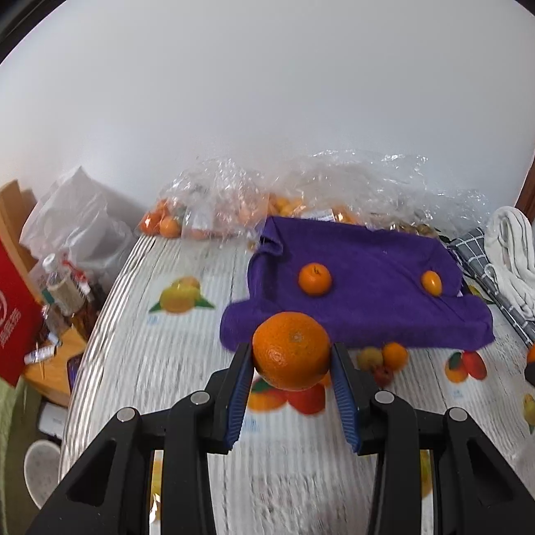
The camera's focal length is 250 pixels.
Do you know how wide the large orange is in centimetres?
About 4 cm across.
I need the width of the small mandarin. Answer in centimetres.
4 cm wide.
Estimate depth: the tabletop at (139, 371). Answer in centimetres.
Depth: 23 cm.
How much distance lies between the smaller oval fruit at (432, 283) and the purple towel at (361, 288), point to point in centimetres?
Just about 12 cm.
